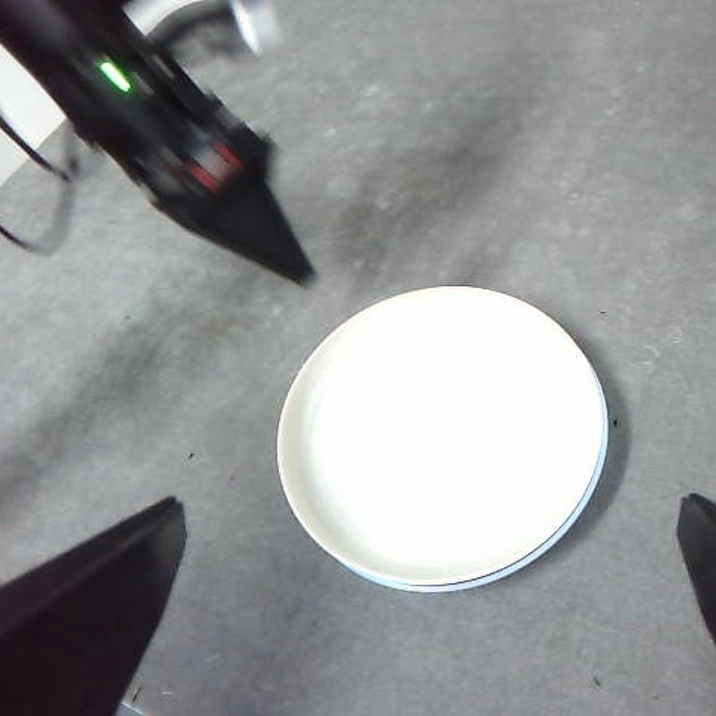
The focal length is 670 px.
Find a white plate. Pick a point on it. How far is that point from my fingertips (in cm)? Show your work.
Where the fingertips would meet: at (436, 517), depth: about 12.3 cm
White plate: at (443, 433), depth: about 44.0 cm
Ahead = object depth - fingertip depth = 44.0 - 12.3 = 31.7 cm
Right of the fingertips: about 0.7 cm
Down from the fingertips: about 2.1 cm
Distance = sqrt(ahead^2 + right^2 + down^2) = sqrt(31.7^2 + 0.7^2 + 2.1^2) = 31.8 cm
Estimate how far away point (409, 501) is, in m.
0.416
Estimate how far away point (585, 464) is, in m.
0.385
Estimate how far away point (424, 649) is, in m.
0.369
